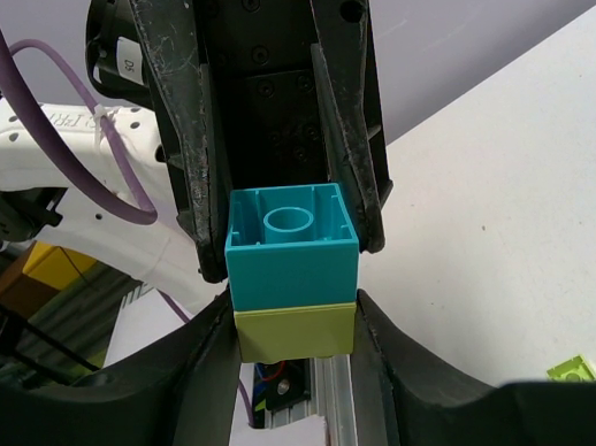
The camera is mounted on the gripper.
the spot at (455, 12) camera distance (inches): 24.7
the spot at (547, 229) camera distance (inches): 17.8
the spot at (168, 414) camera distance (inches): 2.8
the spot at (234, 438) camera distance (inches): 23.3
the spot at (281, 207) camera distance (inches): 5.0
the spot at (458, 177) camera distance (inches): 22.9
